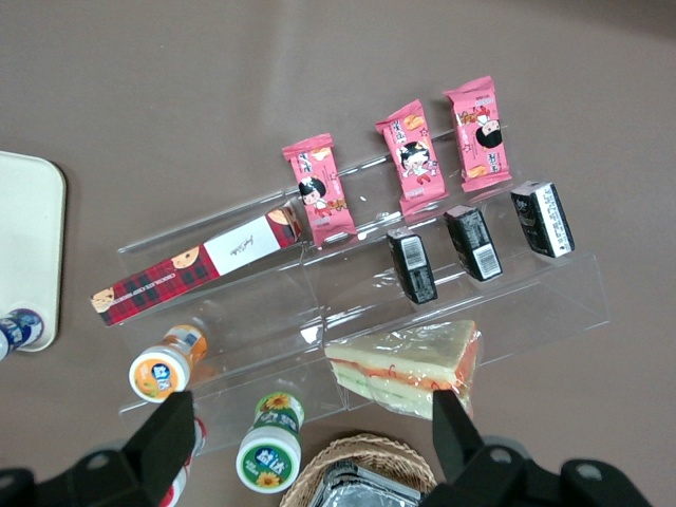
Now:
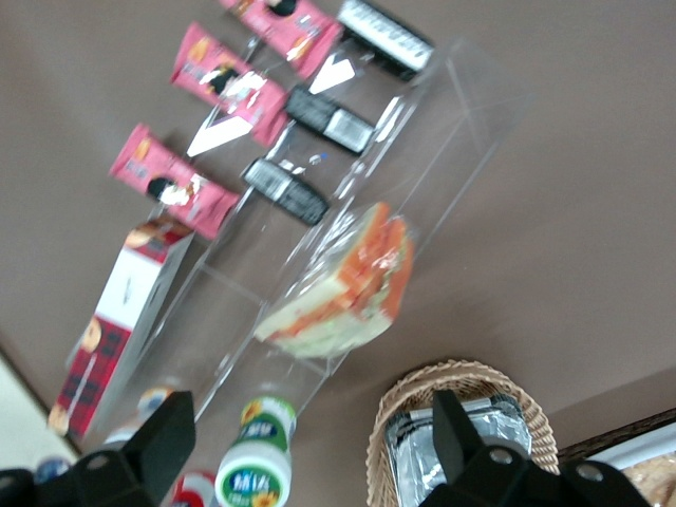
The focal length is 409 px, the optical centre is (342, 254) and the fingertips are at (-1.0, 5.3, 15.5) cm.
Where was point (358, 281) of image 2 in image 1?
[459, 380]
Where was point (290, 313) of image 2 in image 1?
[383, 362]
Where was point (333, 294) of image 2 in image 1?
[442, 379]
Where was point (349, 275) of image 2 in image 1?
[458, 373]
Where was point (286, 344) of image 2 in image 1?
[342, 371]
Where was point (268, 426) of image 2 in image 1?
[294, 424]
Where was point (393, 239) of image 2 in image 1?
[472, 354]
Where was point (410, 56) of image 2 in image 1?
[557, 245]
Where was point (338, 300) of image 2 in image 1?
[441, 385]
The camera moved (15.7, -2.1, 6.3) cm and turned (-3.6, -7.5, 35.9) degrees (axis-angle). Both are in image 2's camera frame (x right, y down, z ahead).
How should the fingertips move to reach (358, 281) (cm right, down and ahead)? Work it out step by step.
Match in image 1: (459, 380)
Lens distortion: small
Without the rotation = (459, 380) rotated by (3.6, 7.5, -35.9) degrees = (562, 248)
Shift in x = 562 - 358 = 204 px
Pixels from centre = 562 - 342 = 220 px
Depth = (focal length * move right - pixels from centre * move ahead) / shift = (409 * 15.7 - 220 * 6.3) / 204 = (6421.3 - 1386) / 204 = 5035.3 / 204 = 24.7 cm
Right of the camera = (x - centre x) * depth / focal length = (358 - 342) * 24.7 / 409 = 1.0 cm
Down from the camera = (y - centre y) * depth / focal length = (281 - 254) * 24.7 / 409 = 1.6 cm
Offset = (right, down, depth) - fingertips = (1.0, 1.6, 24.7) - (-1.0, 5.3, 15.5) = (2.0, -3.7, 9.2) cm
Between the fingers? no
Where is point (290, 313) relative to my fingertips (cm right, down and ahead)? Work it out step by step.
Match in image 1: (383, 362)
Lens distortion: small
Without the rotation = (383, 362) rotated by (3.6, 7.5, -35.9) degrees = (483, 278)
Shift in x = 483 - 290 = 193 px
Pixels from centre = 483 - 342 = 141 px
Depth = (focal length * move right - pixels from centre * move ahead) / shift = (409 * 15.7 - 141 * 6.3) / 193 = (6421.3 - 888.3) / 193 = 5533 / 193 = 28.7 cm
Right of the camera = (x - centre x) * depth / focal length = (290 - 342) * 28.7 / 409 = -3.6 cm
Down from the camera = (y - centre y) * depth / focal length = (313 - 254) * 28.7 / 409 = 4.1 cm
Offset = (right, down, depth) - fingertips = (-3.6, 4.1, 28.7) - (-1.0, 5.3, 15.5) = (-2.6, -1.2, 13.2) cm
Between the fingers? no
